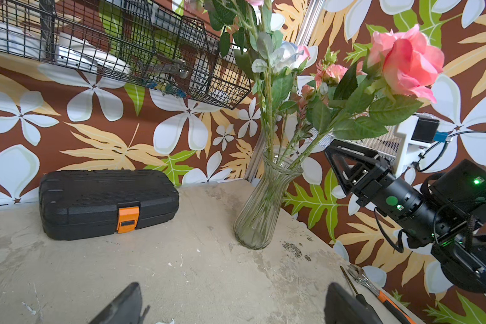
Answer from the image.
lateral correction for the black case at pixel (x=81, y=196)	Left: 27.4 centimetres
the vase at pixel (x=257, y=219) lateral displacement from the fingertips	Right: 5.6 centimetres
approach-axis distance from fingertips to the black case	26.1 centimetres
the vase z distance from camera	50.1 centimetres
